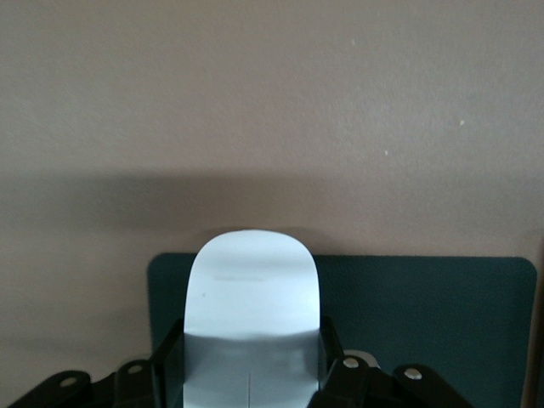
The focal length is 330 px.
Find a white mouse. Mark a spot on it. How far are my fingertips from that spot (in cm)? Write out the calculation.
Where the fingertips would meet: at (253, 332), depth ≈ 16.4 cm
White mouse: at (252, 280), depth ≈ 14.6 cm
Ahead = object depth - fingertip depth = 14.6 - 16.4 = -1.8 cm
Right of the fingertips ≈ 0.1 cm
Down from the fingertips ≈ -3.0 cm
Distance = √(ahead² + right² + down²) = √((-1.8)² + 0.1² + (-3.0)²) = 3.5 cm
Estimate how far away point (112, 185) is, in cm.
17.2
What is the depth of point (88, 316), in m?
0.183
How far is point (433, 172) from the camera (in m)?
0.168
